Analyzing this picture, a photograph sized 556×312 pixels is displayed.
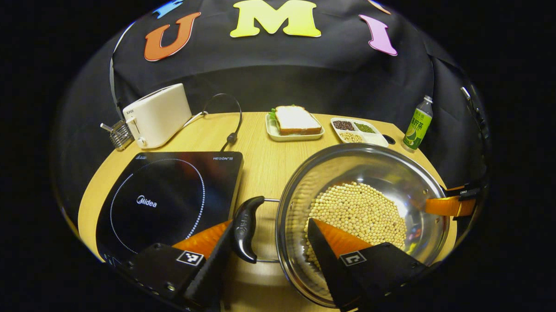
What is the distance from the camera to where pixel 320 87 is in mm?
488

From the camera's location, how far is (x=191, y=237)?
0.288 ft

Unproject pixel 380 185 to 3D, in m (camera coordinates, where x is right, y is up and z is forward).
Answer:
(0.172, -0.054, 0.199)

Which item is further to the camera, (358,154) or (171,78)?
(171,78)

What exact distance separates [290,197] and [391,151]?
0.616 ft

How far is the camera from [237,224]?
11.6 cm

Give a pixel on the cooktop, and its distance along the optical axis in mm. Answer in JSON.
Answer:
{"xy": [167, 200], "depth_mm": 148}

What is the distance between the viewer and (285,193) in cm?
14.1

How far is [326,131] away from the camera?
381mm

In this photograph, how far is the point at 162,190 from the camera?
0.158m

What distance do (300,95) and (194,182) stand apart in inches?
19.46

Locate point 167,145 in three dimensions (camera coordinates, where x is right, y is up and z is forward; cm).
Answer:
(-30.7, 3.6, 32.7)

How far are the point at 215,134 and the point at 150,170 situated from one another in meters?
0.211

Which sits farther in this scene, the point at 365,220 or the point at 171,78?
the point at 171,78

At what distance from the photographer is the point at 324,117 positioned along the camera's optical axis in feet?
1.471

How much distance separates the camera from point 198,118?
462 mm

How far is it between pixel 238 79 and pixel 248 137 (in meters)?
0.297

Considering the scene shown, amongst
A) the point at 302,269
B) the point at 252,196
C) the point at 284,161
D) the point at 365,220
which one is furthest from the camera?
the point at 284,161
